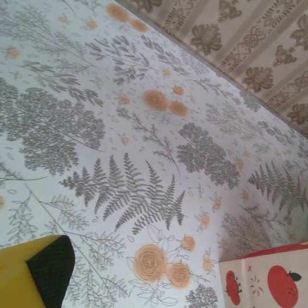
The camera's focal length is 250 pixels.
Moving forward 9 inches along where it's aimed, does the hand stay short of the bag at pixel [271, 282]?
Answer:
no
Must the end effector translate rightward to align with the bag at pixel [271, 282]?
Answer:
yes
